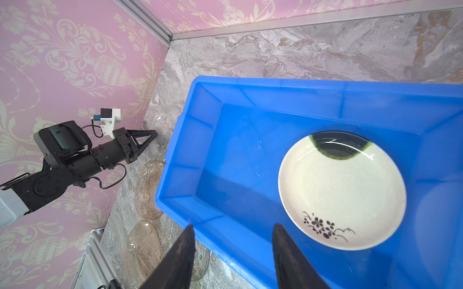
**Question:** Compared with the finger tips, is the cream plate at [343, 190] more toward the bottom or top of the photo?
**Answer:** Top

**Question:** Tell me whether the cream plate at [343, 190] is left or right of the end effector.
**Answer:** Right

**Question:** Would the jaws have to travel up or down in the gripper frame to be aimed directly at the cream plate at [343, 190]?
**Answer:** Down

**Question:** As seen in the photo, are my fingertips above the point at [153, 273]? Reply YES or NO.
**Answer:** YES

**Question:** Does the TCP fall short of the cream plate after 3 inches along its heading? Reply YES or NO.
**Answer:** YES

